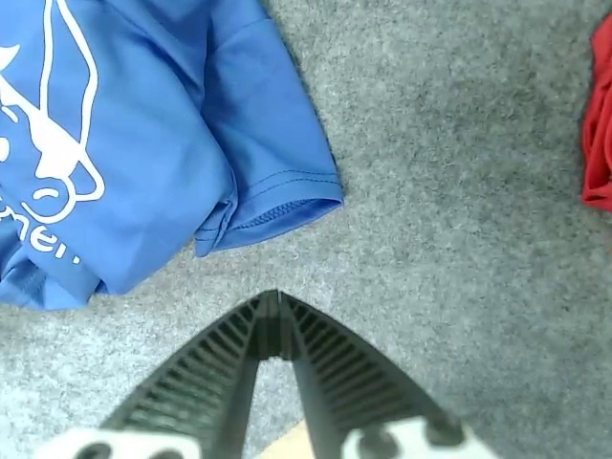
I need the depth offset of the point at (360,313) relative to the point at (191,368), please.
15 centimetres.
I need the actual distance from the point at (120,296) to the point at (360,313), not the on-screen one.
14 centimetres.
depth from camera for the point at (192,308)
25 centimetres.
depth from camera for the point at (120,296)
26 centimetres.
